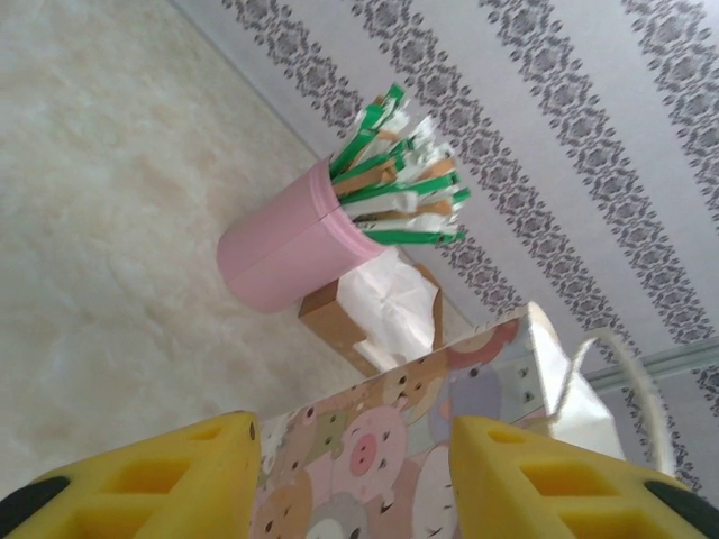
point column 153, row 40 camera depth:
514 mm.
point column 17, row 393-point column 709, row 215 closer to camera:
Point column 17, row 393.
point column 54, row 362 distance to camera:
297 mm.
